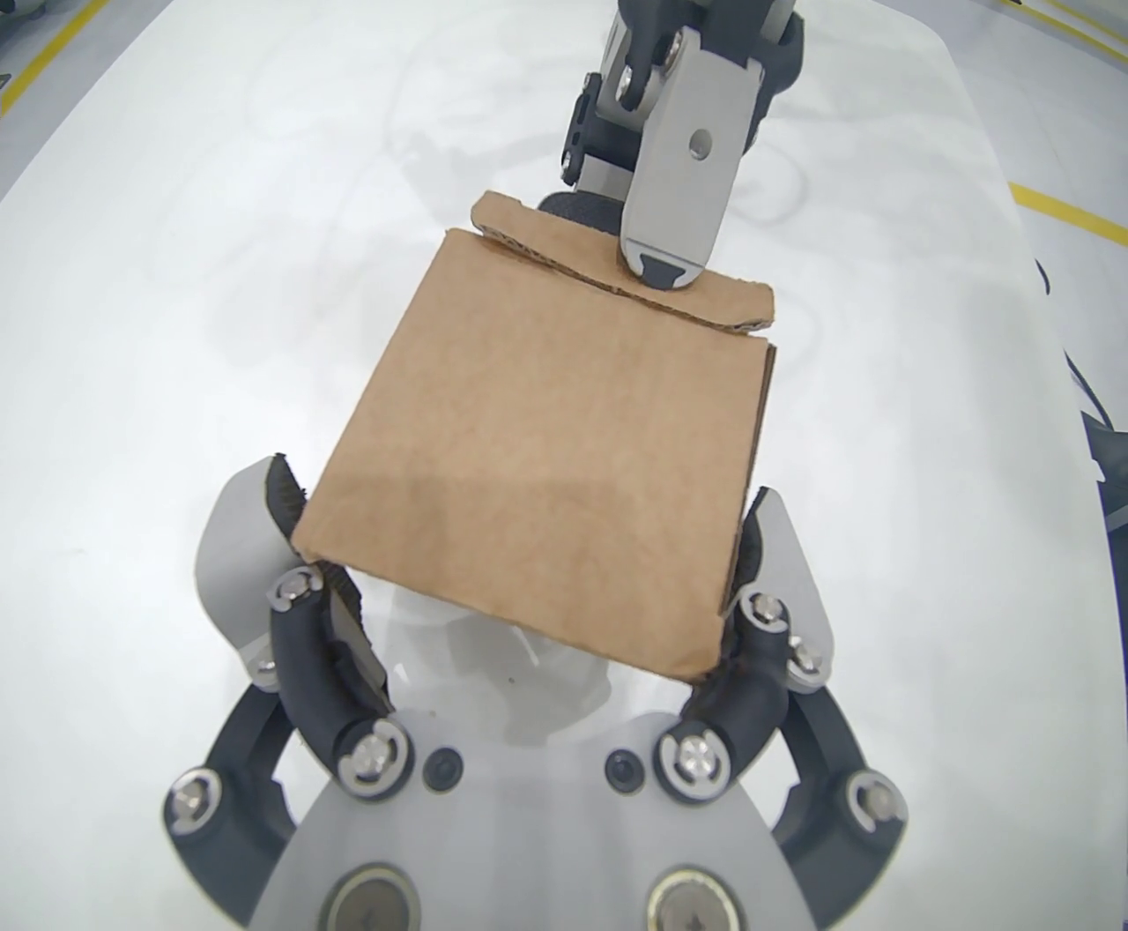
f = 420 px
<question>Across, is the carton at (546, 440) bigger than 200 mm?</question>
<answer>no</answer>
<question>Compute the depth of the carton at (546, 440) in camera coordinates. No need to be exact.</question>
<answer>9 cm</answer>
